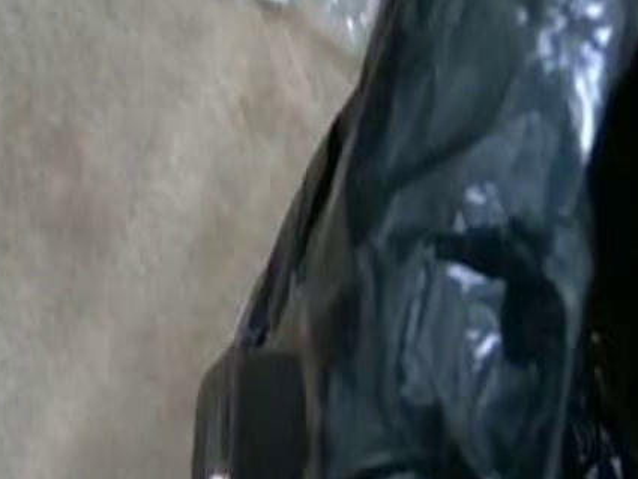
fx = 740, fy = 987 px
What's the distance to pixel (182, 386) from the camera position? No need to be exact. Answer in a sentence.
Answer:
Seen from the camera, pixel (182, 386) lies at a depth of 17 in.
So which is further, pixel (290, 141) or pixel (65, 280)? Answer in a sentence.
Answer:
Between pixel (290, 141) and pixel (65, 280), the more distant from the lens is pixel (290, 141).
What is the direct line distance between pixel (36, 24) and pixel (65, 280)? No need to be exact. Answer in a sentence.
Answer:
distance from pixel (36, 24) to pixel (65, 280) is roughly 5 in
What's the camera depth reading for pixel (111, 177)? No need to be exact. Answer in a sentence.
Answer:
The camera sees pixel (111, 177) at a depth of 18 in.
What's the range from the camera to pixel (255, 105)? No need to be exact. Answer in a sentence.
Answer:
From the viewpoint of this photo, pixel (255, 105) is 20 in away.
